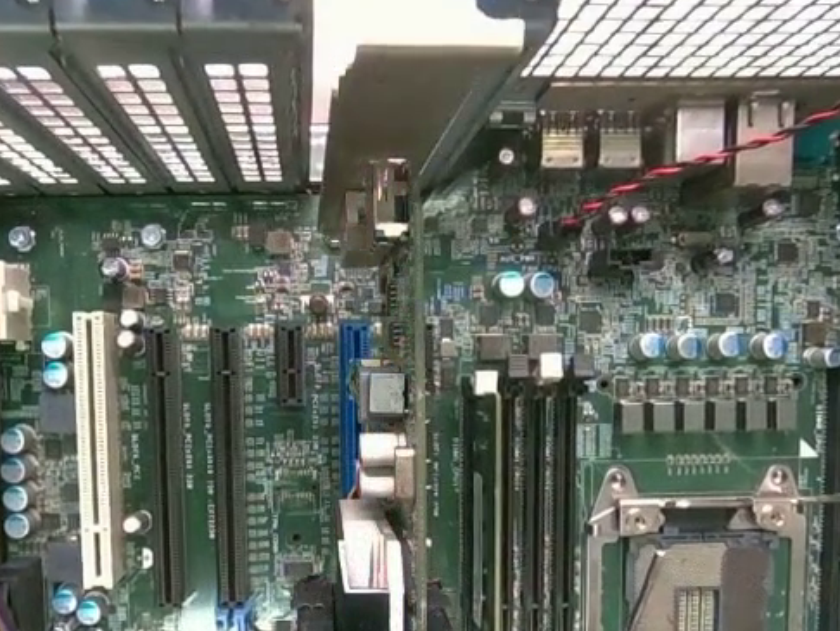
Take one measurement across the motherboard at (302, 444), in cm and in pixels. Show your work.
Real size ≈ 27.1 cm
Edge pixels: (1, 441), (826, 450)
Apparent size = √((826 - 1)² + (450 - 441)²) = 825 px
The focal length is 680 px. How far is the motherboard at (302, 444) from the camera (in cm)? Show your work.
Distance = focal length × real size / apparent size = 680 × 27.1 / 825 = 22.3 cm
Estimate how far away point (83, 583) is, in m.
0.209
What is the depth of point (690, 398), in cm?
22.5
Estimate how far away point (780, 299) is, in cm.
22.4
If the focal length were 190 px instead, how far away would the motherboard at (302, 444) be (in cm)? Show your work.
Distance = focal length × real size / apparent size = 190 × 27.1 / 825 = 6.2 cm
